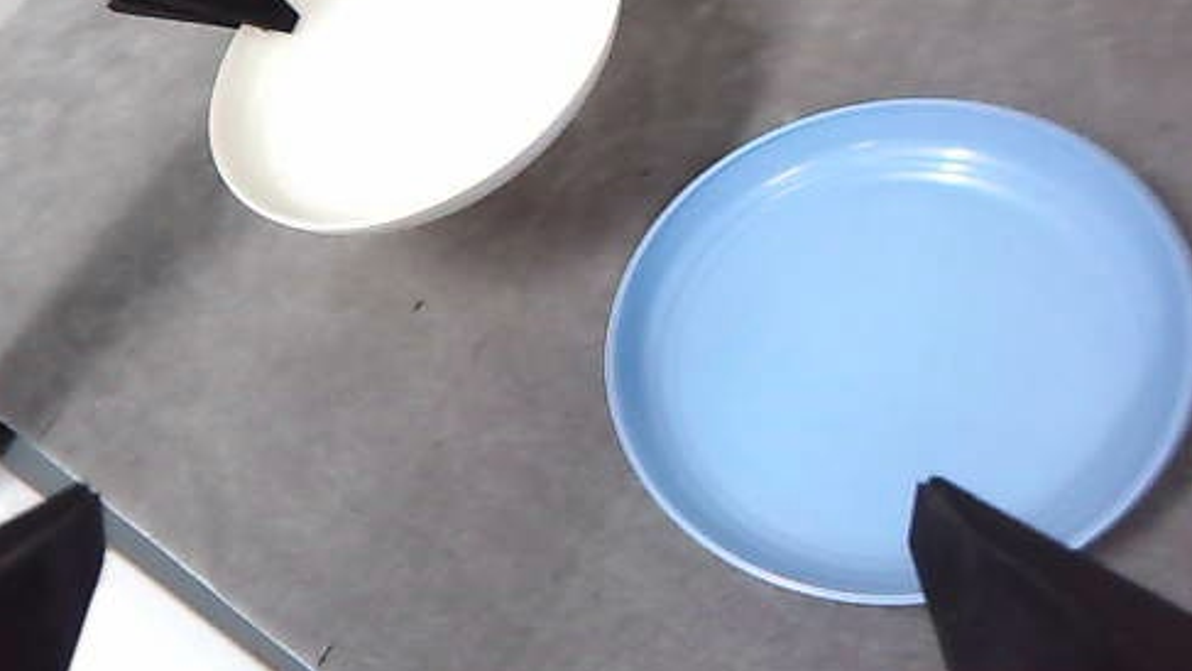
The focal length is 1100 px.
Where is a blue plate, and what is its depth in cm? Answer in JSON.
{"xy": [909, 344], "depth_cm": 40.3}
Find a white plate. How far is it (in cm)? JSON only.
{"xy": [419, 42], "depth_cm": 50.2}
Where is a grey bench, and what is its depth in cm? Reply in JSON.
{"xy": [439, 454], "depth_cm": 46.4}
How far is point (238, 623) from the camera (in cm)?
46.6
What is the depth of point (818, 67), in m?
0.491
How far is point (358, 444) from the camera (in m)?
0.485
